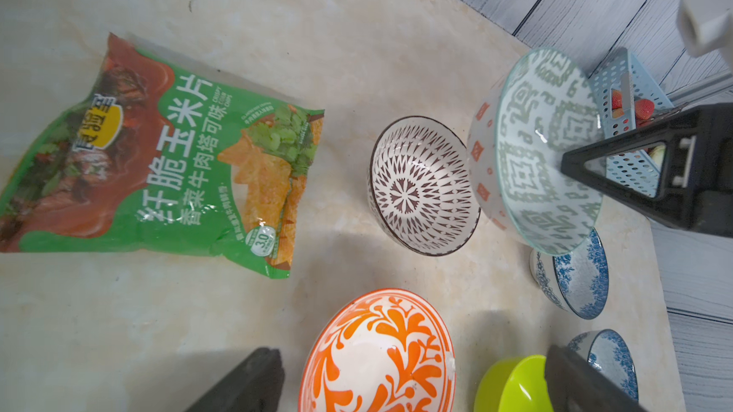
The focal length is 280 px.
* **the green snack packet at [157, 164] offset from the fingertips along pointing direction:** 9 cm
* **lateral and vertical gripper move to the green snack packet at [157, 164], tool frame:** 14 cm left; 3 cm up
